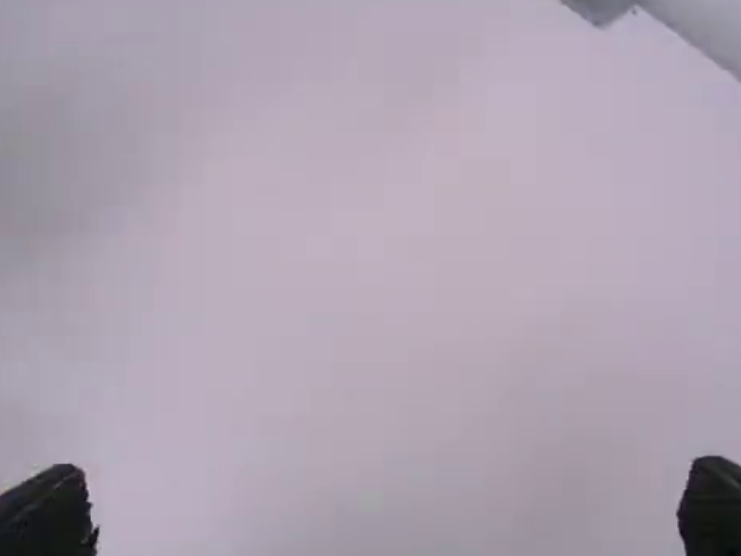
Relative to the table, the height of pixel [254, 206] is 0 inches.
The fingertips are 5 inches off the table.
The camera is 9 inches above the table.
